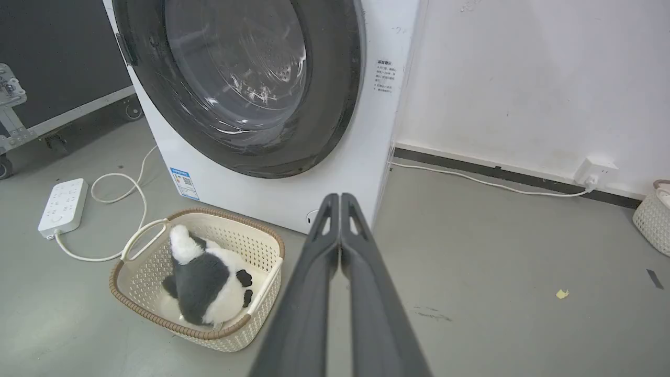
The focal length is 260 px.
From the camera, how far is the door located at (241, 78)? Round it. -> Roughly 54 centimeters
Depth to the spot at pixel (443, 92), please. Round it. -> Roughly 89 centimeters
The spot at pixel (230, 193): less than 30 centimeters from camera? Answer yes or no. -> No
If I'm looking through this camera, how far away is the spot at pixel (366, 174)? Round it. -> Roughly 52 centimeters
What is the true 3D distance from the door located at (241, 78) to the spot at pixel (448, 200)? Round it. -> Roughly 75 centimeters
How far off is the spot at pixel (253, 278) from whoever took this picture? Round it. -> Roughly 60 centimeters
